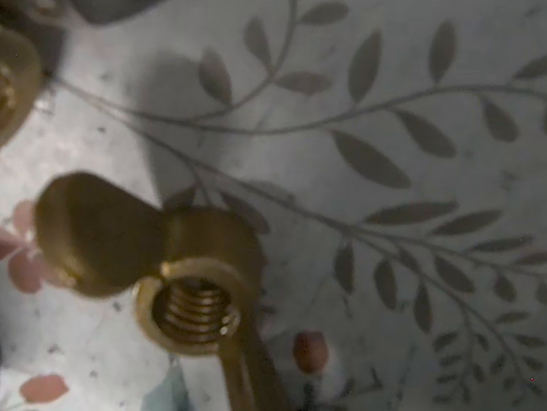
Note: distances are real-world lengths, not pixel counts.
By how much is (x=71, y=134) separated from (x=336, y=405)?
6.4 centimetres

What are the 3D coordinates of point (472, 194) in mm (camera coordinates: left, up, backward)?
(-29, 2, -75)

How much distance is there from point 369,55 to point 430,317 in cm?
4.3

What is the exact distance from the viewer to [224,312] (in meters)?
0.07

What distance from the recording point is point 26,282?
0.272 feet

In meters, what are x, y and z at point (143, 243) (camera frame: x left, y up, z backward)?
(0.016, -0.004, -0.064)

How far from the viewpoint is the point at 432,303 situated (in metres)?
0.09

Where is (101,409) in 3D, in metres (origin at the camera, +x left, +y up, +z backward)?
(0.032, -0.035, -0.097)

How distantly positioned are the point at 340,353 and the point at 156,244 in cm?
4.1

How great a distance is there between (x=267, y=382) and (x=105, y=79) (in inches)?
1.79

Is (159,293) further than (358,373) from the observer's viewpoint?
No

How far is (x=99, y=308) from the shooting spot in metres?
0.09

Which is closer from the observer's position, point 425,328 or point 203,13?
point 203,13

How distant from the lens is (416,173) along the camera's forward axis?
7.3 centimetres

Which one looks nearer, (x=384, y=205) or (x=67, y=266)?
(x=67, y=266)

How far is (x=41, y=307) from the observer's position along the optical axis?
85 mm

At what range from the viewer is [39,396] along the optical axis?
9.5 cm

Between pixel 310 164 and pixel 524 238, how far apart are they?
0.114 feet

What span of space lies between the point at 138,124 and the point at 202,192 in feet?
0.04

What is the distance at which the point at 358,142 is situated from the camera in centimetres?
7.1

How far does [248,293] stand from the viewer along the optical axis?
7.1 centimetres
